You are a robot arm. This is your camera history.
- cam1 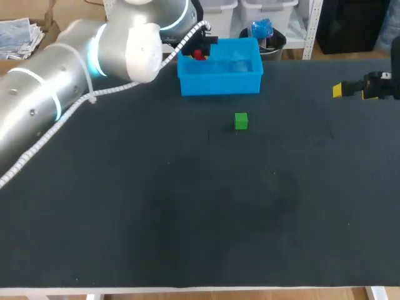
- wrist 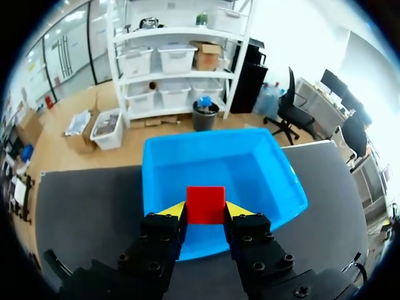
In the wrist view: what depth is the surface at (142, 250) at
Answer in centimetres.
5.2 cm
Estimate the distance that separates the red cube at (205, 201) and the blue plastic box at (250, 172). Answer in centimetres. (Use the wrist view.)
17.7 cm
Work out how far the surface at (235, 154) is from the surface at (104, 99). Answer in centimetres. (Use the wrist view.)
235.4 cm
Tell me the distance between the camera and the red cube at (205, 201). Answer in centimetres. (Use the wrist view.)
10.9 cm
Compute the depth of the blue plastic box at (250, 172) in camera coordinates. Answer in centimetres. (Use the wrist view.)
26.0 cm
